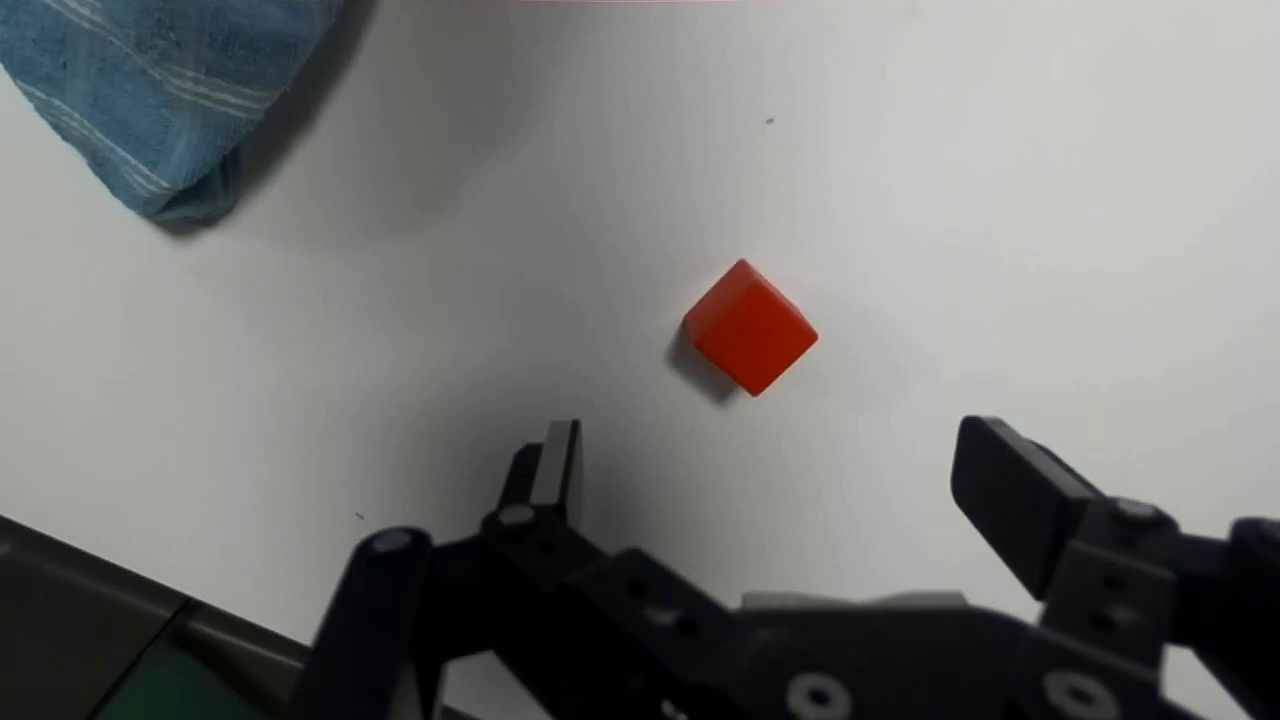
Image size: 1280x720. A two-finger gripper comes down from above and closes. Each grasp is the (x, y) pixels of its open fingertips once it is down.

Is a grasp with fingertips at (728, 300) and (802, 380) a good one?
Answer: No

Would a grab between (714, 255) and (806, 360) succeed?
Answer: Yes

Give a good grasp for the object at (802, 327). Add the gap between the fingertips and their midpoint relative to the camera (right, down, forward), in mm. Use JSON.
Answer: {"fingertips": [[700, 370], [795, 277]], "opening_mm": 76, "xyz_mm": [68, -20, 394]}

